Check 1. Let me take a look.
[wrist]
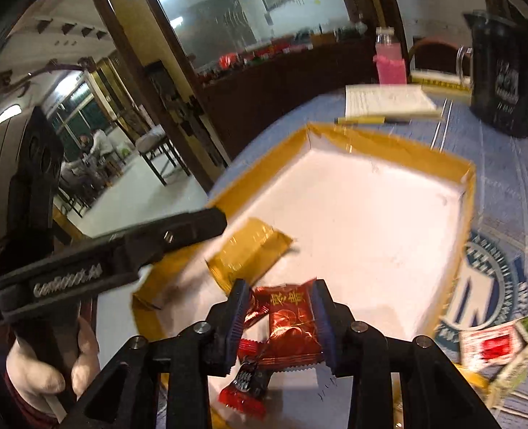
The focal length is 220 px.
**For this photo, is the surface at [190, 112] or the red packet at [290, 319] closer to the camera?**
red packet at [290, 319]

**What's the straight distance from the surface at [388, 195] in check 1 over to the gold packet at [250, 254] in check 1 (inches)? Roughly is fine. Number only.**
6

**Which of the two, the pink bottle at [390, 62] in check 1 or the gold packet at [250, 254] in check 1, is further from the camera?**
pink bottle

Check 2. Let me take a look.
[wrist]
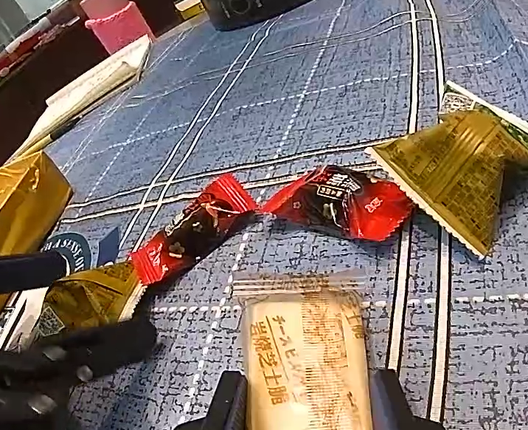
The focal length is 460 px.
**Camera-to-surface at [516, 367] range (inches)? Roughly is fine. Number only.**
4

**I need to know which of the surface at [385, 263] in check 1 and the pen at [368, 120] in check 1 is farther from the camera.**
pen at [368, 120] in check 1

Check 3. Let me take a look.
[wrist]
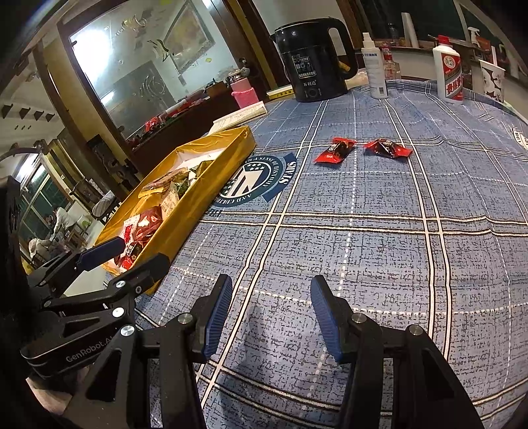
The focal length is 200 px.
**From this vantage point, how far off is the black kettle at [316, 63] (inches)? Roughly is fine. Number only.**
15

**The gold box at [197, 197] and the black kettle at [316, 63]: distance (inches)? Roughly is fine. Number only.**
17

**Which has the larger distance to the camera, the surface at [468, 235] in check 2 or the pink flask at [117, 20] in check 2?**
pink flask at [117, 20] in check 2

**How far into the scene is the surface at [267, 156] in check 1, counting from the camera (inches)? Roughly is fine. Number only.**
11

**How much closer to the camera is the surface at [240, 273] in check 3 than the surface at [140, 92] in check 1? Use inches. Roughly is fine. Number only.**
29

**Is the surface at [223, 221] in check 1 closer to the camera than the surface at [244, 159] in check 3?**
Yes.

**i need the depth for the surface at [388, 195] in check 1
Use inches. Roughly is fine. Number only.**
8

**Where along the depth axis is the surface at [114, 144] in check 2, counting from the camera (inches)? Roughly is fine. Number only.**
14

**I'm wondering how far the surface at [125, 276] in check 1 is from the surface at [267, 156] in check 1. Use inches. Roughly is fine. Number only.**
9

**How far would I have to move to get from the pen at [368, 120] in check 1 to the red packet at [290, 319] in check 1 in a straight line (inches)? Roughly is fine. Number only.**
13

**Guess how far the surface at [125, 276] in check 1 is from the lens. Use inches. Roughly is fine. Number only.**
3

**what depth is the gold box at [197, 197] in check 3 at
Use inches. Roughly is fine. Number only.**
10

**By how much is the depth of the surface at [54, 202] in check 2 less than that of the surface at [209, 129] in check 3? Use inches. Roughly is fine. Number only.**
41

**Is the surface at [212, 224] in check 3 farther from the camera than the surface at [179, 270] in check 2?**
Yes.

